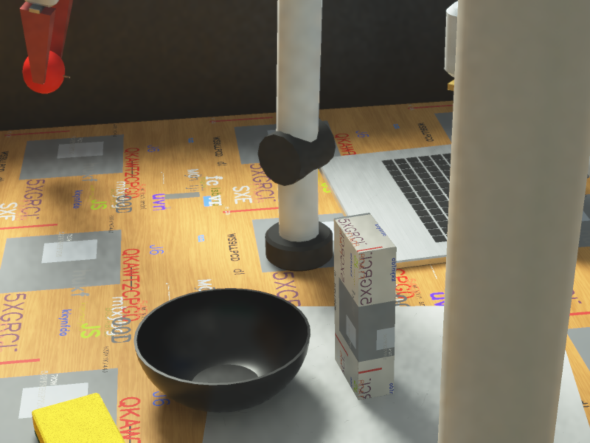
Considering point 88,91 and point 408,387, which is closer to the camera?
point 408,387

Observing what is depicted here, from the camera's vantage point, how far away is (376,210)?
159.8 centimetres

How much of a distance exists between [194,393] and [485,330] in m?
0.495

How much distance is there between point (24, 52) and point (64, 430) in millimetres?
873

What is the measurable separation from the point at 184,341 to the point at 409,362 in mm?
251

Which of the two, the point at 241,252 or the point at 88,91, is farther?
the point at 88,91

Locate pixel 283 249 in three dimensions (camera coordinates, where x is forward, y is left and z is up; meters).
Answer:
(1.463, 0.014, -0.036)

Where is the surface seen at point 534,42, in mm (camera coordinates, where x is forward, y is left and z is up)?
(602, -124, 93)

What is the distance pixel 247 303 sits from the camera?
130.6 cm

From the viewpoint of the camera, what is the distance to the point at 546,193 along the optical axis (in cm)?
65.7

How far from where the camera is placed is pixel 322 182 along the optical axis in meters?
1.706

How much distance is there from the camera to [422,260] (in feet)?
4.844

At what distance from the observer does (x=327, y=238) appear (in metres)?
1.481

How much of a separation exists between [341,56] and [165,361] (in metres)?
0.811

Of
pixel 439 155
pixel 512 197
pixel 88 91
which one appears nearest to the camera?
pixel 512 197

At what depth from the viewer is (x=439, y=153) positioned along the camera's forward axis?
5.777 feet

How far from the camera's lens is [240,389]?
1.150 metres
